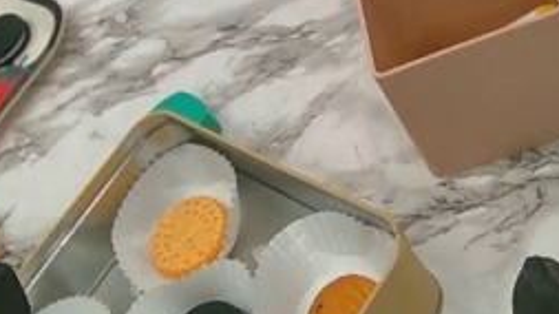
[request] I'm about to grab the orange cookie located at (191, 231). How wide is it? (Unit: m)
[reply] around 0.048m
